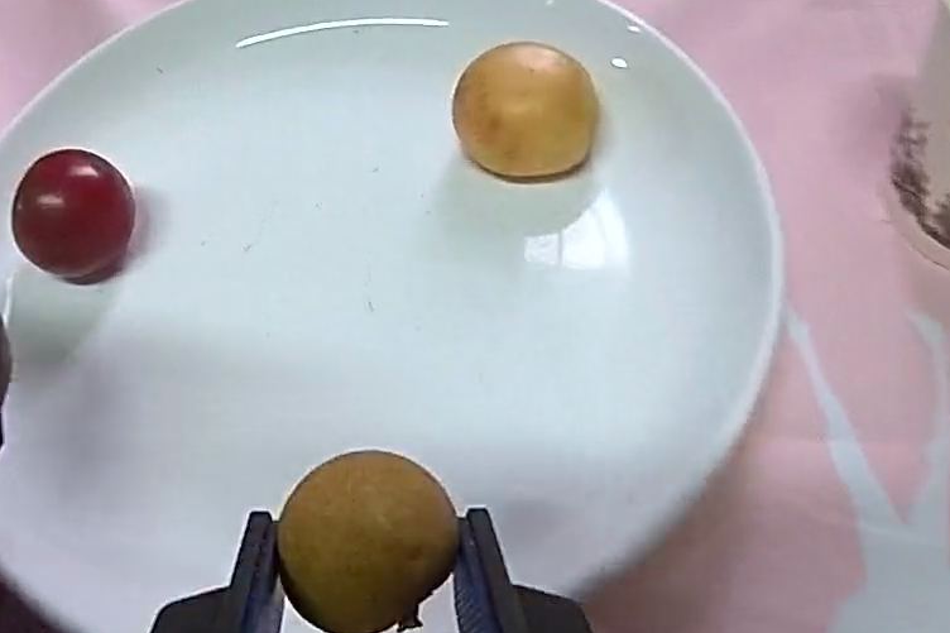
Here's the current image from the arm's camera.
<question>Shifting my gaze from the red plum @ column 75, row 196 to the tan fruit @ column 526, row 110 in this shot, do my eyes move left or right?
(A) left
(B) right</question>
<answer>(B)</answer>
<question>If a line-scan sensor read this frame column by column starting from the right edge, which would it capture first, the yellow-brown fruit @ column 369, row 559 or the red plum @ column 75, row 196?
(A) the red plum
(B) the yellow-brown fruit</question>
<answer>(B)</answer>
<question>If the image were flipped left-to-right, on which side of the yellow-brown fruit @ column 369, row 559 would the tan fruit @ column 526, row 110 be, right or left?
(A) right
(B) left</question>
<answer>(B)</answer>
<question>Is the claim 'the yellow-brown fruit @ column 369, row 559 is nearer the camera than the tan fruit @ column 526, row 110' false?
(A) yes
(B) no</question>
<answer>(B)</answer>
